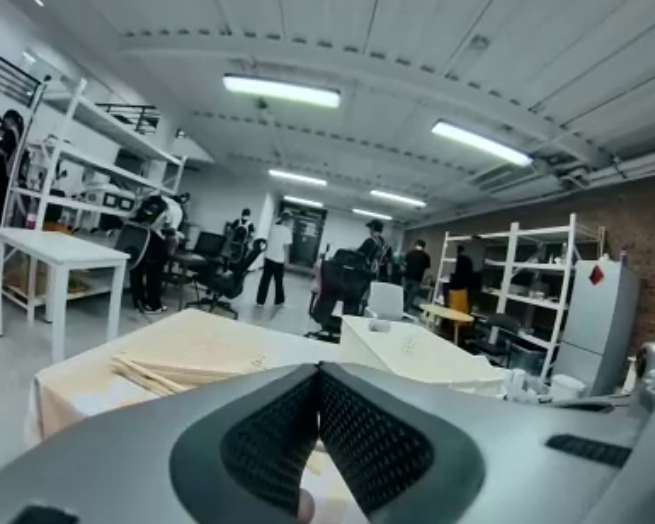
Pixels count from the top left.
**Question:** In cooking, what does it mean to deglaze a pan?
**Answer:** Adding liquid to loosen the browned bits

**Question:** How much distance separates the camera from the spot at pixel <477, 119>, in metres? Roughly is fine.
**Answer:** 2.5 metres.

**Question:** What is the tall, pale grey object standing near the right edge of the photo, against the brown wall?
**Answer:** A refrigerator

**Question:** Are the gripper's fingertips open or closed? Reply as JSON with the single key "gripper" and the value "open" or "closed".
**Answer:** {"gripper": "closed"}

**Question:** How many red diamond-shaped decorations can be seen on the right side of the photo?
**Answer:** Just one

